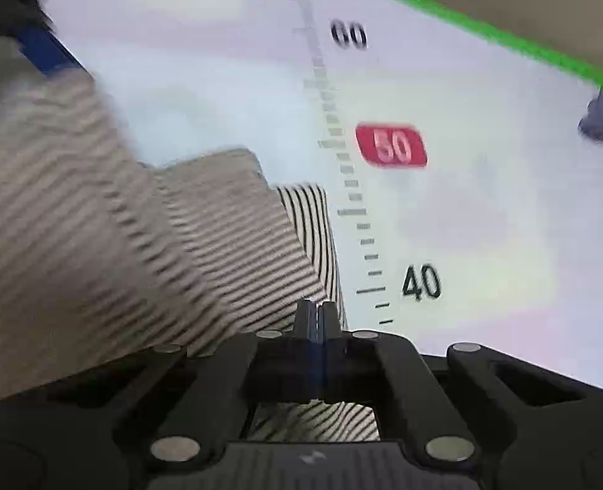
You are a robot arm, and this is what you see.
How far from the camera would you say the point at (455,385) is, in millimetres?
around 84 millimetres
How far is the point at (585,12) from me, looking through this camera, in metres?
around 0.300 metres
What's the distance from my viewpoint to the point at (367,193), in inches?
around 11.3 inches
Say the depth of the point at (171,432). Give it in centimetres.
around 6.3 centimetres
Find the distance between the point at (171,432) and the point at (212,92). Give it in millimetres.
around 237 millimetres
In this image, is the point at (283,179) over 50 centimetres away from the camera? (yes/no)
no
